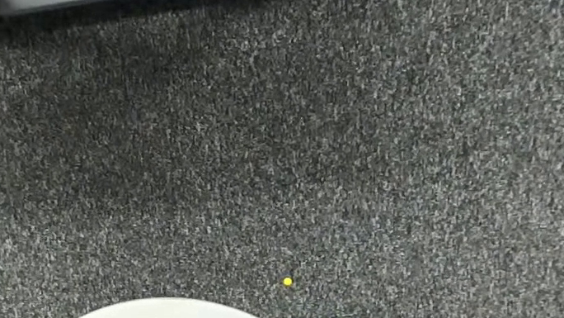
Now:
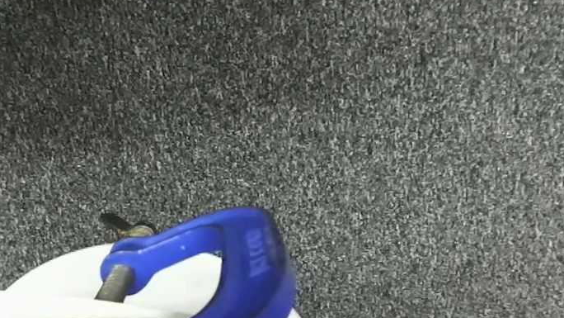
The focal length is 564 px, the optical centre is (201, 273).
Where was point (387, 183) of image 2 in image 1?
[423, 261]
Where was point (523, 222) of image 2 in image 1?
[552, 306]
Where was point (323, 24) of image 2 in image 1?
[373, 114]
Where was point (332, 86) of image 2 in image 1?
[378, 169]
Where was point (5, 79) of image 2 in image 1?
[74, 144]
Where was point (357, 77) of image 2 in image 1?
[402, 163]
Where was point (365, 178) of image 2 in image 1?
[403, 255]
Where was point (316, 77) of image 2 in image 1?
[363, 160]
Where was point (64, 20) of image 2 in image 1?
[134, 95]
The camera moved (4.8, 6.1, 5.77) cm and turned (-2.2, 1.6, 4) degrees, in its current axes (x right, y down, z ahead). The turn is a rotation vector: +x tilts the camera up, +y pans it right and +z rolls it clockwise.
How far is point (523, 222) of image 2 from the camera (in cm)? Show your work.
Match in image 1: (552, 306)
Lens distortion: small
Corrected for the turn = (552, 306) rotated by (2.2, -1.6, -4) degrees = (531, 260)
Parallax in y = 260 − 222 = 38 px
Pixels from centre = 260 − 273 = -13 px
Depth = (focal length × move down − pixels from centre × move ahead) ÷ parallax = (564 × 6.1 − (-13) × 5.77) ÷ 38 = (3440.4 − (-75.01)) ÷ 38 = 3515.41 ÷ 38 = 92.5 cm
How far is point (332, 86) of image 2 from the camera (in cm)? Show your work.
Match in image 1: (378, 169)
Lens distortion: small
Corrected for the turn = (378, 169) rotated by (2.2, -1.6, -4) degrees = (354, 136)
Parallax in y = 136 − 86 = 50 px
Pixels from centre = 136 − 273 = -137 px
Depth = (focal length × move down − pixels from centre × move ahead) ÷ parallax = (564 × 6.1 − (-137) × 5.77) ÷ 50 = (3440.4 − (-790.49)) ÷ 50 = 4230.89 ÷ 50 = 84.6 cm
